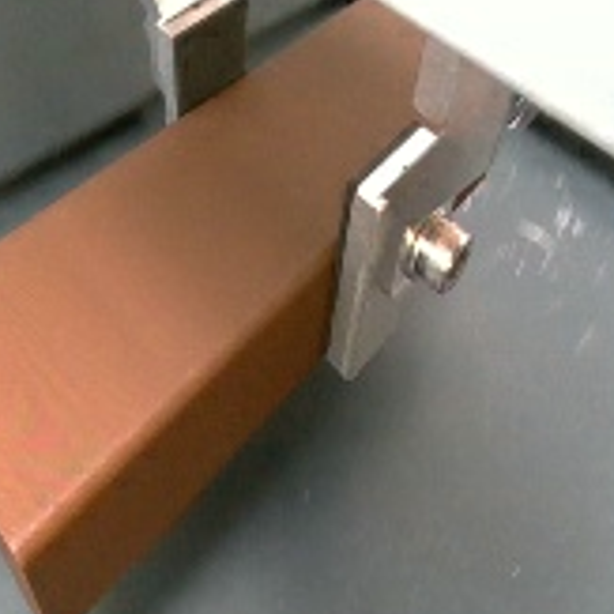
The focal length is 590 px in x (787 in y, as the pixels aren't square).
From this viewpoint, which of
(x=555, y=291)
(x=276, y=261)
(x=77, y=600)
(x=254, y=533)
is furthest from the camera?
(x=555, y=291)

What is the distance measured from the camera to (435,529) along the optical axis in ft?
0.51

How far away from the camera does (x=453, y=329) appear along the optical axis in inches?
7.69

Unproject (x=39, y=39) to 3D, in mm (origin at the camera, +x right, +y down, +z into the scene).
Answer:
(-96, -72, 208)

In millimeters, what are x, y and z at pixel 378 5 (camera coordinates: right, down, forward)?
(22, -73, 201)

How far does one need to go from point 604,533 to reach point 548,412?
3.0 centimetres

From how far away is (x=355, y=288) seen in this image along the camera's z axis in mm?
130

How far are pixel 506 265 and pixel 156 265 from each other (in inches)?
5.31

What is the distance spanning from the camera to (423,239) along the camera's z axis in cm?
12.6

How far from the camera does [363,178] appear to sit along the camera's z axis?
12.1 cm

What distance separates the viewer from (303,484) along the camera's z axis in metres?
0.16

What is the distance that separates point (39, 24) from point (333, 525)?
0.17 m

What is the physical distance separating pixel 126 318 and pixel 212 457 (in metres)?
0.03

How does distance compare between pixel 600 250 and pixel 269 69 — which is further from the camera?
pixel 600 250

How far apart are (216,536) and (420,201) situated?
3.09 inches

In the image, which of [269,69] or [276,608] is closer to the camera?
[276,608]

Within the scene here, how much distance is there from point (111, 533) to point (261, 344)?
0.04m

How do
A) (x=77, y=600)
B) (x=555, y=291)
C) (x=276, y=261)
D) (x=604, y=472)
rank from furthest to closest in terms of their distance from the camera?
(x=555, y=291)
(x=604, y=472)
(x=276, y=261)
(x=77, y=600)

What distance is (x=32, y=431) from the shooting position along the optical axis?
0.320 feet

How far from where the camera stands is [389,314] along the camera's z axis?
145 millimetres

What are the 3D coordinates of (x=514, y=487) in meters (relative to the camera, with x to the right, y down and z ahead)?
(0.056, 0.037, 0.166)

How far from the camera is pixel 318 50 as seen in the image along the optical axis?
0.593ft
